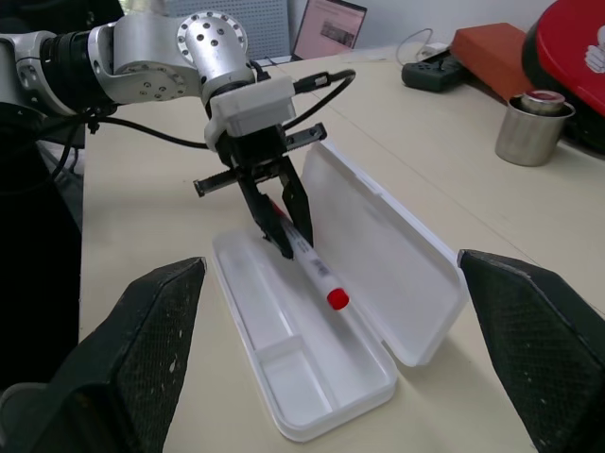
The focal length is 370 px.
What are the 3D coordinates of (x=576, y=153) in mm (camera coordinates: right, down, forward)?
(384, -102, 508)

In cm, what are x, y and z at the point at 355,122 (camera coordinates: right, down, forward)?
(9.2, -16.5, 58.6)

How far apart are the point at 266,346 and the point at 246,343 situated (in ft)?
0.049

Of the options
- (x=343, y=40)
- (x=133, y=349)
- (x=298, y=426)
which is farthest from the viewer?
(x=343, y=40)

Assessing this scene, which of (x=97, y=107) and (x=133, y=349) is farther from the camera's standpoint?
(x=97, y=107)

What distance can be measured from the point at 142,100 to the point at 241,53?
0.303ft

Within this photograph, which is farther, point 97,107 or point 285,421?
point 97,107

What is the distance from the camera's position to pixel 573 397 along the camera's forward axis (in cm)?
6.1

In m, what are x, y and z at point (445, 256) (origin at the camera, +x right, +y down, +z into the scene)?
(0.085, 0.017, 0.214)

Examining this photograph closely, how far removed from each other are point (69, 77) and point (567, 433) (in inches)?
13.98

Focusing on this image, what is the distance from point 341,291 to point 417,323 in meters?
0.056

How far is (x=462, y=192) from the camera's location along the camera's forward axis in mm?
440

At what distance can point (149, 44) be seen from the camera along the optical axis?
0.274 m

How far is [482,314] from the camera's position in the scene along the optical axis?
91 mm

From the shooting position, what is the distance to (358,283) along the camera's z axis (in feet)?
0.988

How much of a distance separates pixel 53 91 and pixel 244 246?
20.3cm

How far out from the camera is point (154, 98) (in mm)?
304

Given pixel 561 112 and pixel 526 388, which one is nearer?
pixel 526 388

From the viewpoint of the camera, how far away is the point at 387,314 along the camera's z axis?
27.5cm

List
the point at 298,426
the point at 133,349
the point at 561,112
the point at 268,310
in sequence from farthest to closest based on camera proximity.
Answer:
the point at 561,112, the point at 268,310, the point at 298,426, the point at 133,349

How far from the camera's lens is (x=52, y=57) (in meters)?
0.287

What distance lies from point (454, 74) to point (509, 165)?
263mm

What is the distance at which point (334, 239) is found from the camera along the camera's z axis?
0.325 m
